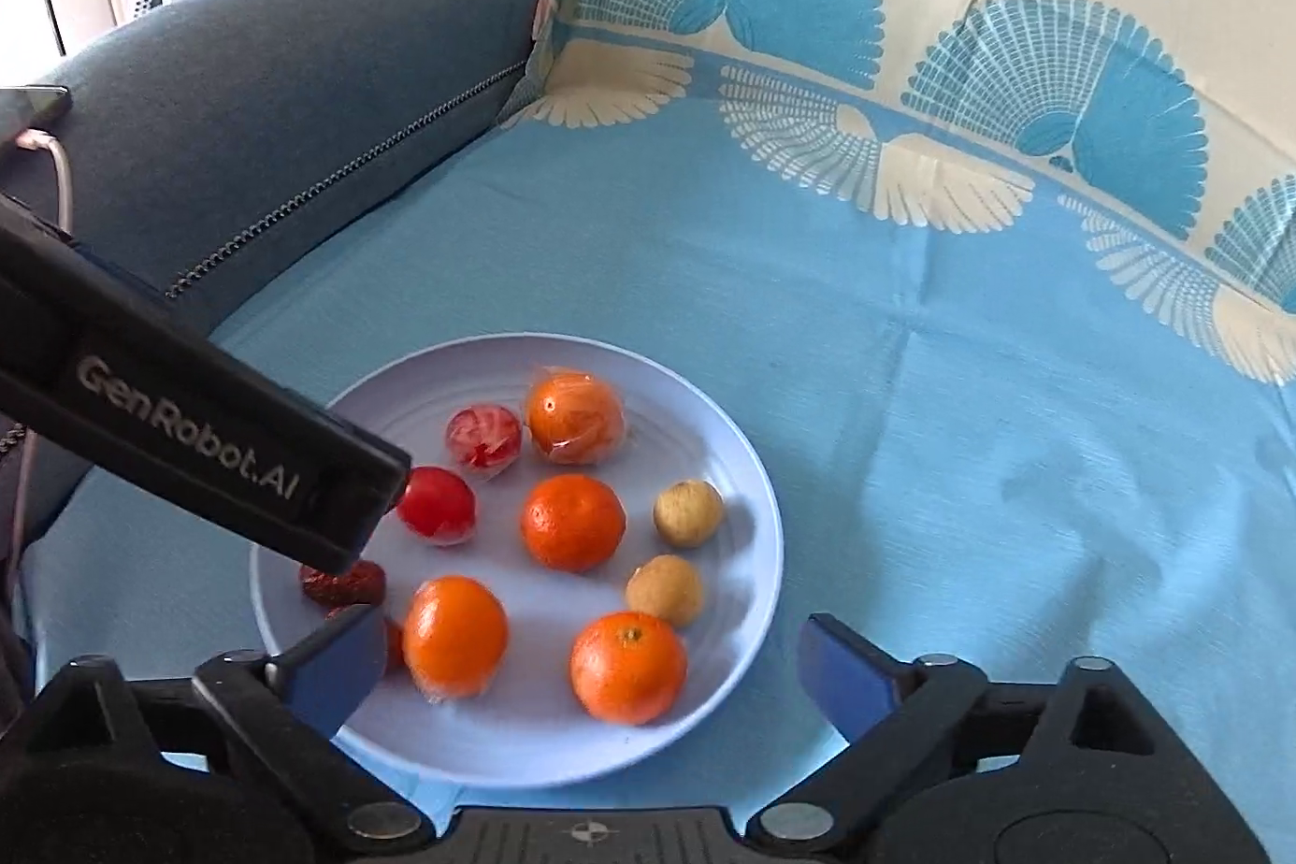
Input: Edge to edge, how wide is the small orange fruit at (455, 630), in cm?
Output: 3 cm
